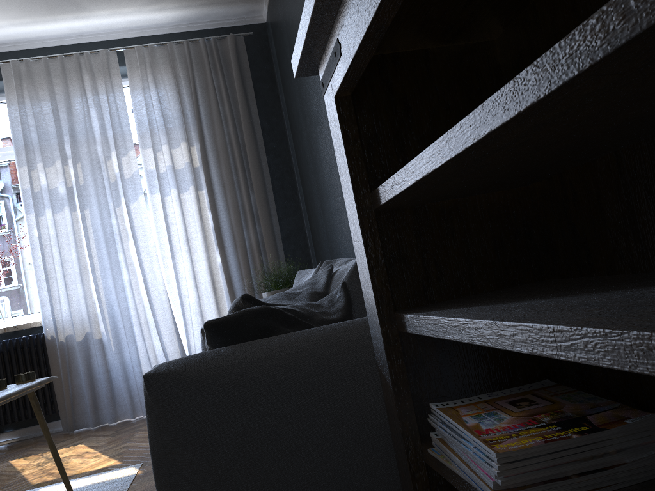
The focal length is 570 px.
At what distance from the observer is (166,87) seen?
14.4 ft

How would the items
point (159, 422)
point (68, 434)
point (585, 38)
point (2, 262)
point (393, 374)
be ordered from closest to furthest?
point (585, 38) < point (393, 374) < point (159, 422) < point (68, 434) < point (2, 262)

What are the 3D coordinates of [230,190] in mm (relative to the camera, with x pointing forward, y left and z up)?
(4382, 749, 497)

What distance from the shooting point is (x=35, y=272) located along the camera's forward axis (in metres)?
4.14

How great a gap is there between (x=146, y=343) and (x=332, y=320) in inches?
119

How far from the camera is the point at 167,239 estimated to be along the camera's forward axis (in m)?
4.31

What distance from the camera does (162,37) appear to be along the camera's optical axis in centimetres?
461

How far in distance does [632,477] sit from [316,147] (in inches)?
121

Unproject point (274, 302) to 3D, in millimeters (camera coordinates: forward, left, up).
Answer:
(1643, 155, -140)

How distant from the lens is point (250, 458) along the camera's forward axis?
1.12 m

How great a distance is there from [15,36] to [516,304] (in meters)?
4.73

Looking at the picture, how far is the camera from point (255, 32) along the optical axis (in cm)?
474

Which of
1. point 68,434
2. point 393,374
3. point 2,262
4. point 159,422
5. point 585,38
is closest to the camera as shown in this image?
point 585,38

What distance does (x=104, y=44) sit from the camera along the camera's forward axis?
4533 mm

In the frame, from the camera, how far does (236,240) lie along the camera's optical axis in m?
4.38

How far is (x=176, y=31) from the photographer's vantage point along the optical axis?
462 centimetres

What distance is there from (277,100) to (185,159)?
37.1 inches

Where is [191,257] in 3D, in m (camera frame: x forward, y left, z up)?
(4.30, 1.03, -0.03)

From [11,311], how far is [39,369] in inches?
21.0

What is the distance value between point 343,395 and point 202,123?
143 inches

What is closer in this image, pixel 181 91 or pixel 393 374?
pixel 393 374

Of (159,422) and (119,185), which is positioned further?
(119,185)
